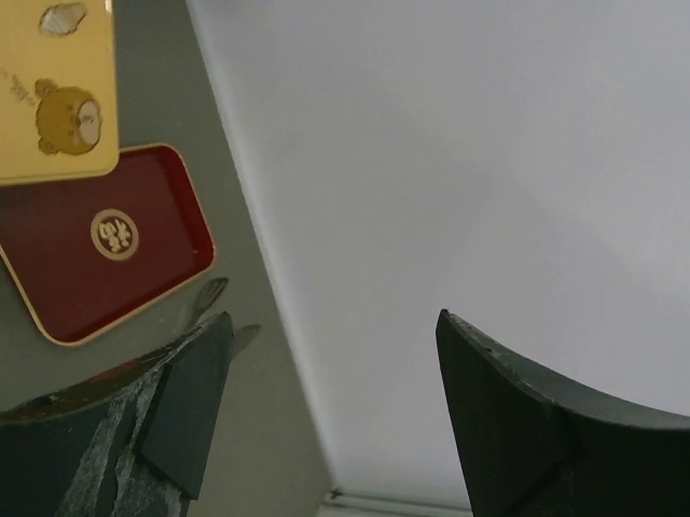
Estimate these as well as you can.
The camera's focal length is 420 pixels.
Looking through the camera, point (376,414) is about 30 in away.
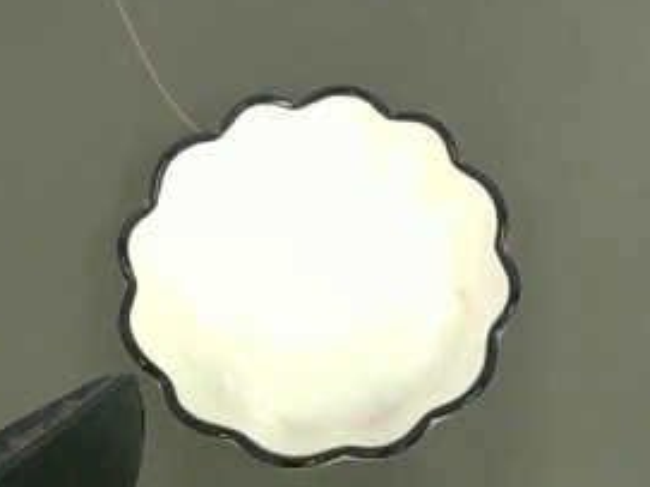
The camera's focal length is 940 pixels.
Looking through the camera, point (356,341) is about 14 in away.
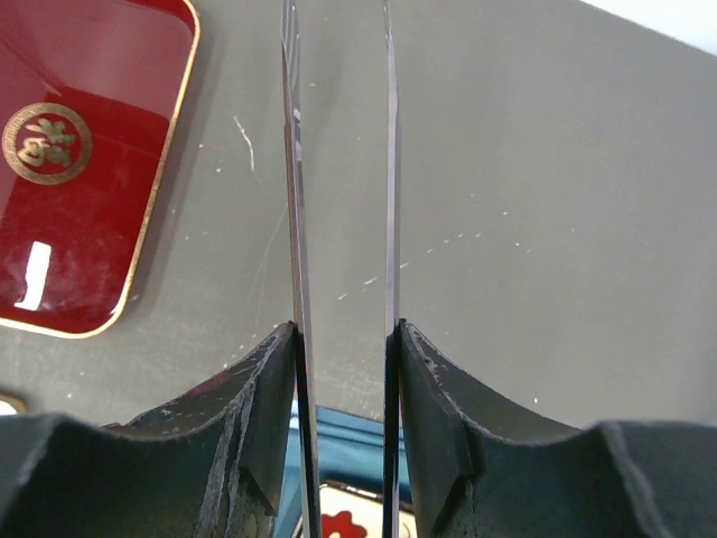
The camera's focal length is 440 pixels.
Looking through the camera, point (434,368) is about 4 in away.
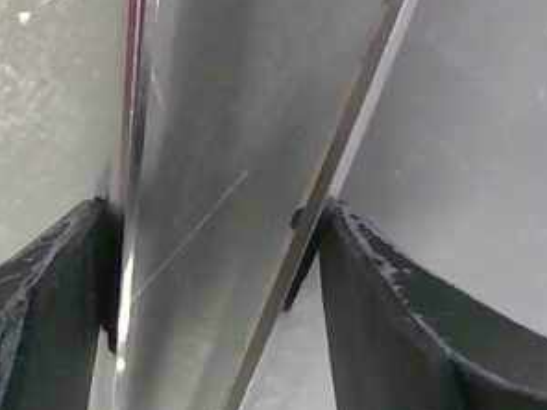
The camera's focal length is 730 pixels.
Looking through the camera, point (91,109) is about 6 in away.
